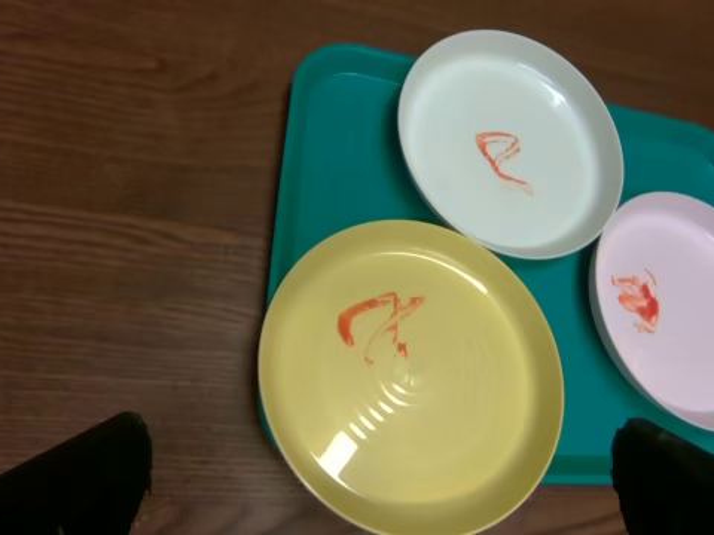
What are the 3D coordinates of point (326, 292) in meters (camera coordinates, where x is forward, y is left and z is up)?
(0.294, 0.018, -0.015)

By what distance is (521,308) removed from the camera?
1.022ft

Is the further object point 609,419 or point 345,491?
point 609,419

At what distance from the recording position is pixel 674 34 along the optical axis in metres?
0.492

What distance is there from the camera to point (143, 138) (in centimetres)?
31.8

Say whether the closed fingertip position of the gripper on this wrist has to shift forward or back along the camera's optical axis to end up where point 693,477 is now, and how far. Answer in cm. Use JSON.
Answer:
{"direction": "back", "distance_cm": 2.5}

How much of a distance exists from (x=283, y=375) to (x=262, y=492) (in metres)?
0.064

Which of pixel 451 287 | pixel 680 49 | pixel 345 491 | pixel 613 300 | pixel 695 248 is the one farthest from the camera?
pixel 680 49

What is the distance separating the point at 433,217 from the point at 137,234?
194 mm

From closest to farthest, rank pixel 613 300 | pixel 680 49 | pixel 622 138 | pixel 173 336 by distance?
pixel 173 336 < pixel 613 300 < pixel 622 138 < pixel 680 49

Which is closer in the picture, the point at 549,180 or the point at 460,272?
the point at 460,272

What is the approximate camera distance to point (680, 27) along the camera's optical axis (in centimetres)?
49.9

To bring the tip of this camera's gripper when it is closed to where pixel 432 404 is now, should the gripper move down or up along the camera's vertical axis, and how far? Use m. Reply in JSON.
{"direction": "down", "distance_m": 0.048}

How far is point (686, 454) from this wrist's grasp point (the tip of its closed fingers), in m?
0.053

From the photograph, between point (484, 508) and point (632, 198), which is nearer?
point (484, 508)

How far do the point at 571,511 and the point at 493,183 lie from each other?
0.229 m

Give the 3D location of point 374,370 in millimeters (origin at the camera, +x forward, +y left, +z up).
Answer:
(287, -11, -61)

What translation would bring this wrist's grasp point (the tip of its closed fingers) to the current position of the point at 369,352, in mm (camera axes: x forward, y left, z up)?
(195, -4, -17)

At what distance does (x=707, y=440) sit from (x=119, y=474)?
0.397m

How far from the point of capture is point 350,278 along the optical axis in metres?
0.303

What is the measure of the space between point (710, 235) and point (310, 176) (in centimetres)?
33.5

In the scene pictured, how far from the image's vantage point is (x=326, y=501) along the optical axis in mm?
237

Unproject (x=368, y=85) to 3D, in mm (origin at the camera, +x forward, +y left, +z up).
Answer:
(371, -9, 140)

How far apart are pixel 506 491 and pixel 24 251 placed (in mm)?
302

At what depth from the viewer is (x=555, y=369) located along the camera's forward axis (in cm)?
29.5

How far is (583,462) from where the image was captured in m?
0.305

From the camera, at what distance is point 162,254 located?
0.296 metres
